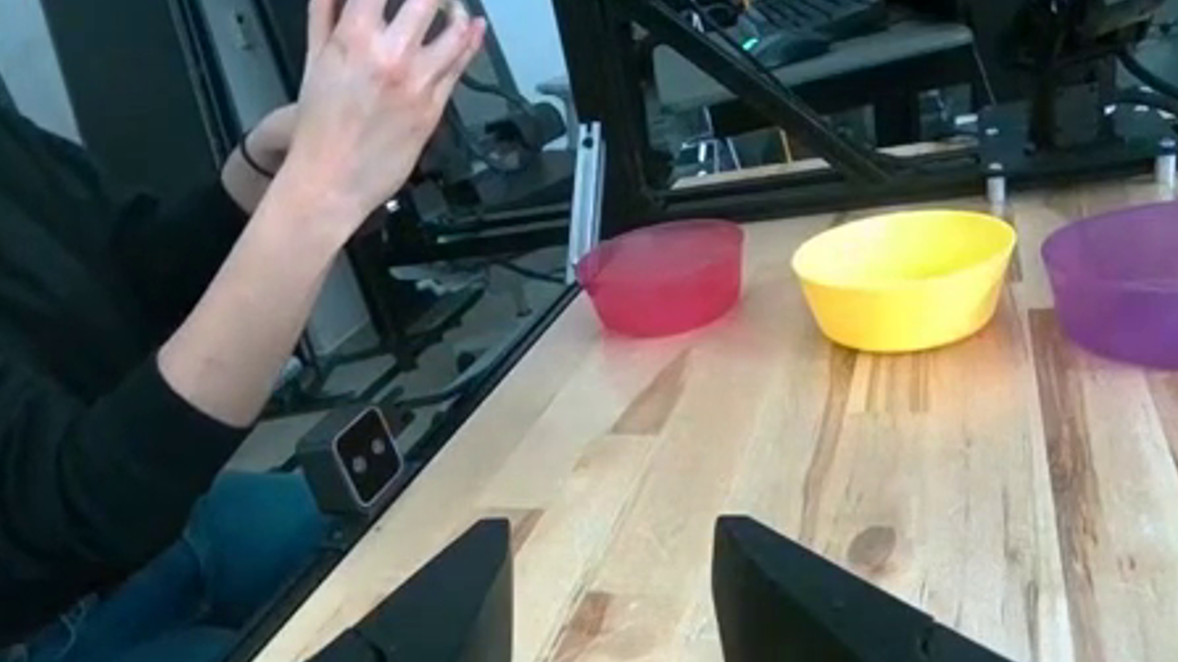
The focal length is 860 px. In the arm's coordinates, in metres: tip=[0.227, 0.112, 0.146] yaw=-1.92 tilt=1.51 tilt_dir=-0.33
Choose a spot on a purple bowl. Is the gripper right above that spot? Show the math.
Purple bowl: at (1163, 304)
Spot straight below the gripper: below the picture
Error right in the picture: about 0.247 m
Error up in the picture: about 0.280 m
Picture right, in the arm's axes = (cos(yaw), sin(yaw)) = (cos(-1.92), sin(-1.92)) = (-0.342, -0.940)
Picture up, in the arm's axes = (-sin(yaw), cos(yaw)) = (0.940, -0.342)
Move = error right * picture right + error up * picture up = 0.247 * (-0.342, -0.940) + 0.280 * (0.940, -0.342) = (0.179, -0.328) m
Goal = tip + move = (0.227, 0.112) + (0.179, -0.328) = (0.406, -0.216) m
Distance to move = sqrt(0.179^2 + (-0.328)^2) = 0.374 m
Lined up (within 0.02 m)? 0.374 >= 0.02, so no
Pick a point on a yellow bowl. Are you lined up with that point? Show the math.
Yellow bowl: at (886, 317)
Spot straight below the gripper: below the picture
Error right in the picture: about 0.146 m
Error up in the picture: about 0.352 m
Picture right, in the arm's axes = (cos(yaw), sin(yaw)) = (cos(-1.92), sin(-1.92)) = (-0.342, -0.940)
Picture up, in the arm's axes = (-sin(yaw), cos(yaw)) = (0.940, -0.342)
Move = error right * picture right + error up * picture up = 0.146 * (-0.342, -0.940) + 0.352 * (0.940, -0.342) = (0.281, -0.258) m
Goal = tip + move = (0.227, 0.112) + (0.281, -0.258) = (0.508, -0.146) m
Distance to move = sqrt(0.281^2 + (-0.258)^2) = 0.381 m
Lined up (within 0.02 m)? 0.381 >= 0.02, so no
